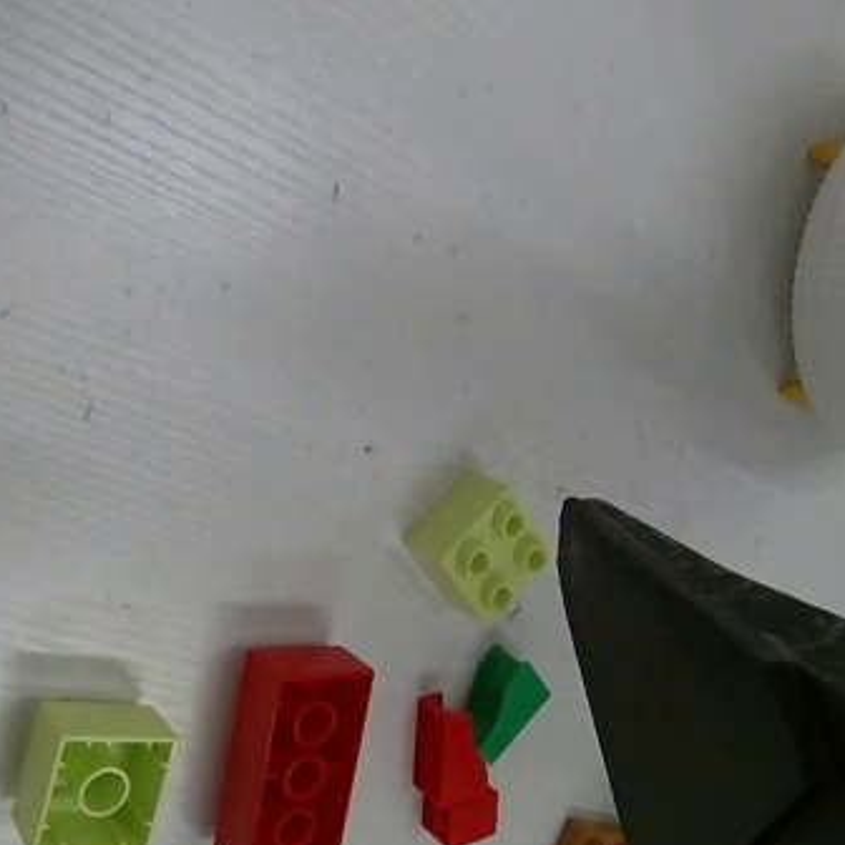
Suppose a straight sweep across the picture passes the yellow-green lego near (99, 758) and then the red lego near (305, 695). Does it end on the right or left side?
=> right
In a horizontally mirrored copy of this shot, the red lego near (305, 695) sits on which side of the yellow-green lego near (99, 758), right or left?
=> left
